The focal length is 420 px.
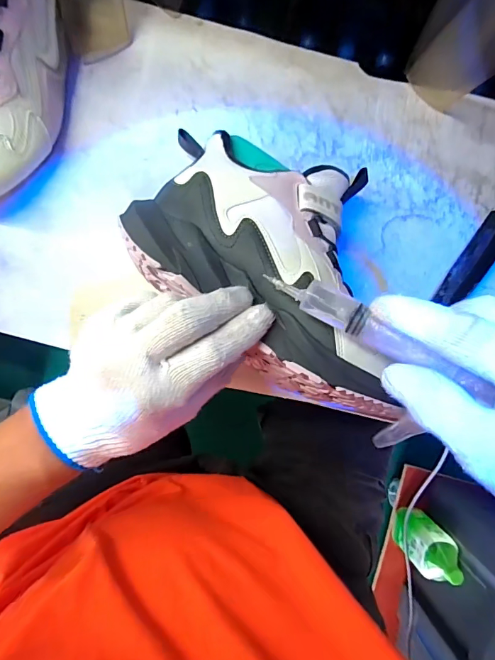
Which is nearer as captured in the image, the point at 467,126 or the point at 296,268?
the point at 296,268

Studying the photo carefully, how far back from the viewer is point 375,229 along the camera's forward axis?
378 millimetres

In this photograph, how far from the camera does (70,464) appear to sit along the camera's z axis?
0.295 meters

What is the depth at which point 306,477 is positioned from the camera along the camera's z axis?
20.60 inches

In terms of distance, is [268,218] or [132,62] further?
[132,62]

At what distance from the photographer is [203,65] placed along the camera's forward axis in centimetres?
36.0

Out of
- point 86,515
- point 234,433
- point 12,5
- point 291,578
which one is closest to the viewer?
point 12,5

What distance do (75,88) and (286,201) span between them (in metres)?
0.209

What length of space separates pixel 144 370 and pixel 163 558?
20.0 cm

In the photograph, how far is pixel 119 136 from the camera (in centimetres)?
35.9

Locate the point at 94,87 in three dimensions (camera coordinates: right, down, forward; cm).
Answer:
(-12.9, -20.4, 35.6)

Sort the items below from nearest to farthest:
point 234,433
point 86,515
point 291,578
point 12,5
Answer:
point 12,5, point 291,578, point 86,515, point 234,433

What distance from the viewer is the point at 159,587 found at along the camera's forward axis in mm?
327

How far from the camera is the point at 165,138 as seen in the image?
0.360 m

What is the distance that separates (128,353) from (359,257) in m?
0.225

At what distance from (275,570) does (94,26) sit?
18.73 inches

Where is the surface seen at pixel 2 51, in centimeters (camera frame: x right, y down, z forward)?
(-17.0, -19.3, 29.3)

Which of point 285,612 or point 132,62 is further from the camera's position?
point 132,62

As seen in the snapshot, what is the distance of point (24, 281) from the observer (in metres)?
0.360

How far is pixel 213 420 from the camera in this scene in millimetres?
630

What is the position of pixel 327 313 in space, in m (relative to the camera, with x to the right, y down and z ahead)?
(0.049, -0.010, 0.257)

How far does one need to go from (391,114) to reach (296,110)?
0.084 metres

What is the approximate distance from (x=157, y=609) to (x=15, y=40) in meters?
0.418
